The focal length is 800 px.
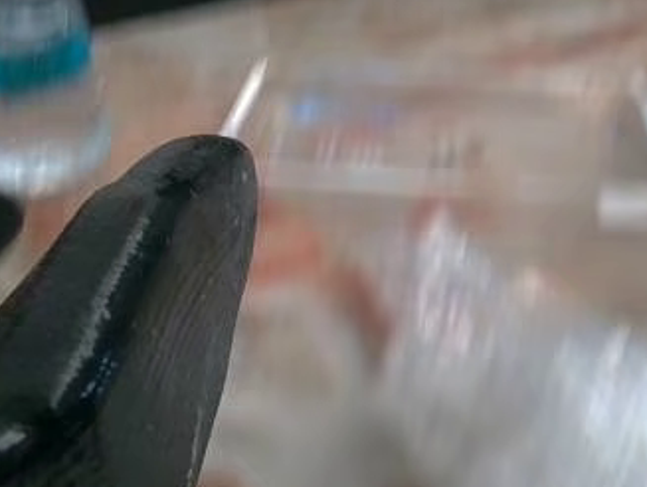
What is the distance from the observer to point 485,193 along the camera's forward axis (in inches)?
12.32

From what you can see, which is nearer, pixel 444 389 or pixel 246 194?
pixel 246 194

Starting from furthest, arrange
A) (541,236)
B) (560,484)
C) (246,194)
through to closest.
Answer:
(541,236) > (560,484) > (246,194)

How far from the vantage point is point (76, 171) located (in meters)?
0.32

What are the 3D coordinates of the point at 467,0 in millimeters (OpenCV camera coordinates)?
(95, -161, 514)

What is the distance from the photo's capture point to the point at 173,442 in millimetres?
74

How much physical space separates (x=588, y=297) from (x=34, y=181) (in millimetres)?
203

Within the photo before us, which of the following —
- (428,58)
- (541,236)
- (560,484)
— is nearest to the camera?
(560,484)

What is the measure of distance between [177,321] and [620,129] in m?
0.32

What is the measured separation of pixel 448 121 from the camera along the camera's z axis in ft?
1.21

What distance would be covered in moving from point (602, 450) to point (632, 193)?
0.444 ft

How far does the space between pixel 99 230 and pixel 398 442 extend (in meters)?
0.16

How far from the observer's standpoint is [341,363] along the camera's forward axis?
0.791 feet

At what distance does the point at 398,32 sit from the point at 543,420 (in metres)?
0.31

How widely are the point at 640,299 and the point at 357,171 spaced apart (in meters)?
0.13

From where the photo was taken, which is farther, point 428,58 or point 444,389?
point 428,58

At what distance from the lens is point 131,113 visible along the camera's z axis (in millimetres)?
378

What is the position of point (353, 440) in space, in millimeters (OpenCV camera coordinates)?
(8, 52, 217)

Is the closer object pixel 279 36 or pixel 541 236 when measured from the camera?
pixel 541 236

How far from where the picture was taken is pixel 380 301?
0.26 m

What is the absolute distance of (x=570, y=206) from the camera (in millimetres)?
303

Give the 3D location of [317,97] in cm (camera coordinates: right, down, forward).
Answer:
(-0.3, -7.3, 39.3)

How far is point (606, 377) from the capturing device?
9.00 inches
